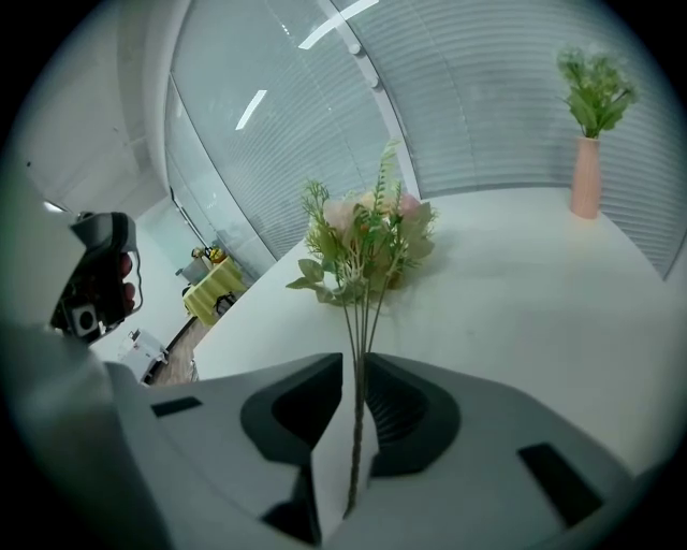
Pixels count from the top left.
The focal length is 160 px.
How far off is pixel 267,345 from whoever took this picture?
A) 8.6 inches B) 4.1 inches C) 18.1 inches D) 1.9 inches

A

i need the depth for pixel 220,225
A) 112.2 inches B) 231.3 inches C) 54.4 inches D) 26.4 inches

C

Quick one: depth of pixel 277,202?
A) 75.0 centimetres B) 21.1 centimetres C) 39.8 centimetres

A

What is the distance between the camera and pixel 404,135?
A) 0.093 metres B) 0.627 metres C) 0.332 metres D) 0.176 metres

C

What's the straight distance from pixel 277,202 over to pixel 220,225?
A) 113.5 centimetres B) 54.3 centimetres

A

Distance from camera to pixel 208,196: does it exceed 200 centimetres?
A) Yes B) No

B

